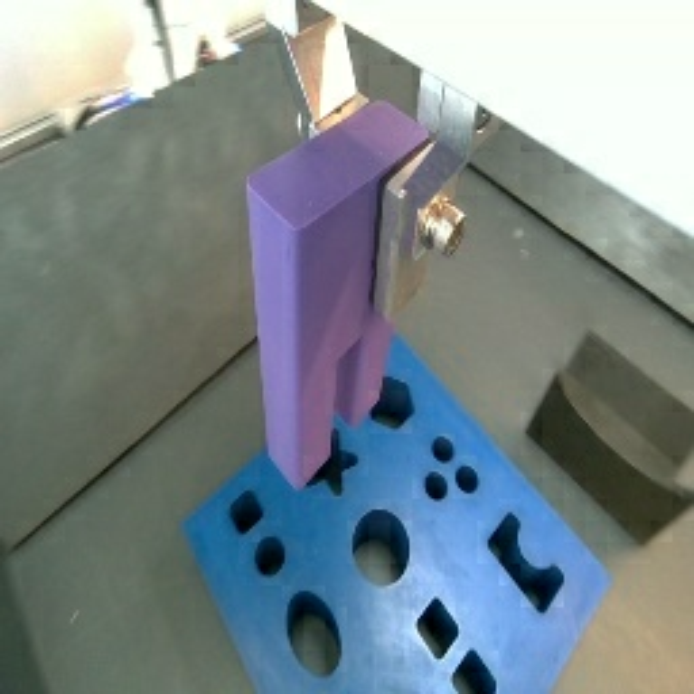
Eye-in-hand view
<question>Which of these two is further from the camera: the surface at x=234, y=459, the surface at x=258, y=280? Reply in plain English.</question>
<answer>Farther: the surface at x=234, y=459</answer>
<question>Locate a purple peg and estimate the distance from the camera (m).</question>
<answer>x=323, y=286, 0.12 m</answer>
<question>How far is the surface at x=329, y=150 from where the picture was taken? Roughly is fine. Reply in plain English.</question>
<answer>0.12 m.</answer>
